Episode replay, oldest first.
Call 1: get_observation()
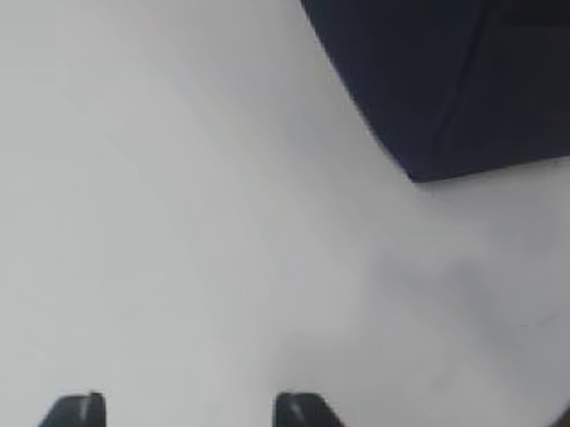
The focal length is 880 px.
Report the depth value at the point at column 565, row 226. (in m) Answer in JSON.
{"result_m": 0.426}

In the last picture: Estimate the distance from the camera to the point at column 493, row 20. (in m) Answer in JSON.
{"result_m": 0.351}

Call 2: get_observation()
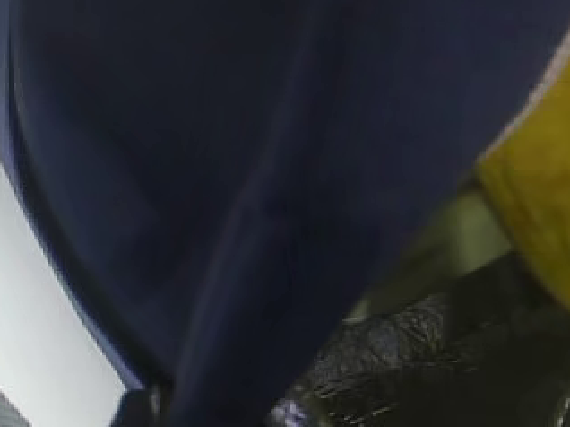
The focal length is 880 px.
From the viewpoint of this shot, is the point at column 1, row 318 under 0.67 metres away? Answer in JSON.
{"result": true}

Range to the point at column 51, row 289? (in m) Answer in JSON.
{"result_m": 0.304}

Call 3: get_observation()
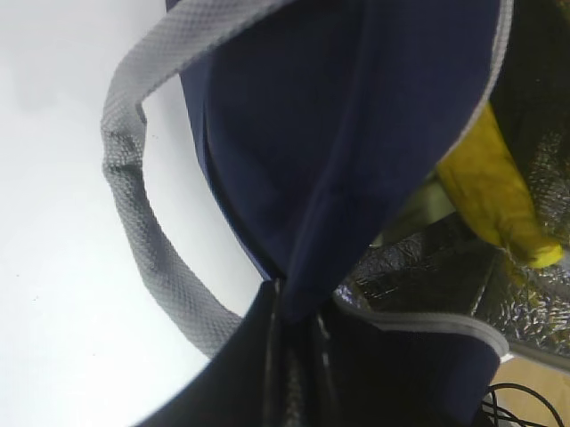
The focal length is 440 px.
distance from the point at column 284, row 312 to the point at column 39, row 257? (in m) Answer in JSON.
{"result_m": 0.241}

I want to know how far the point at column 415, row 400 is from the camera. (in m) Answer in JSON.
{"result_m": 0.067}

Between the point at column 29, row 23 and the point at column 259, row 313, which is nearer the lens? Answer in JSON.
{"result": "point at column 259, row 313"}

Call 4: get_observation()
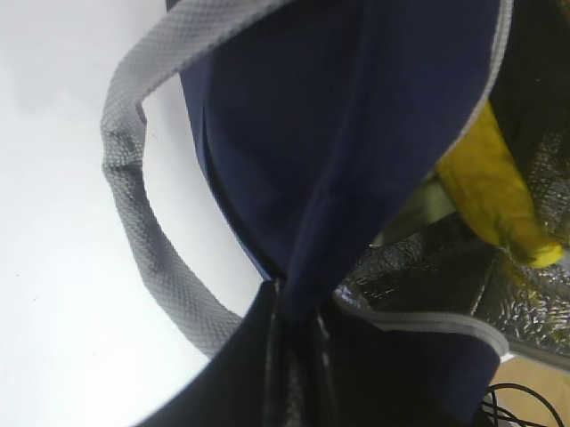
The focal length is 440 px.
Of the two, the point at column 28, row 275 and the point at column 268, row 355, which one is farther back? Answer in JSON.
{"result": "point at column 28, row 275"}

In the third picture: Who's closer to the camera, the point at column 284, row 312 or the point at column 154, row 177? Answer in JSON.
{"result": "point at column 284, row 312"}

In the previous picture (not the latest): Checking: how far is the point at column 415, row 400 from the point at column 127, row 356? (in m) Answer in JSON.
{"result_m": 0.280}

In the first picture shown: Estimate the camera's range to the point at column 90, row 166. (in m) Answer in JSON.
{"result_m": 0.443}

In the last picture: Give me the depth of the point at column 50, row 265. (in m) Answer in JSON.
{"result_m": 0.284}

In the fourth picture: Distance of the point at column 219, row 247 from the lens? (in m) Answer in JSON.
{"result_m": 0.307}

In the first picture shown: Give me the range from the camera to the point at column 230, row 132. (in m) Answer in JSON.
{"result_m": 0.458}

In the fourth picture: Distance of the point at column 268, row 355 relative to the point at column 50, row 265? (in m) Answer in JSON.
{"result_m": 0.251}

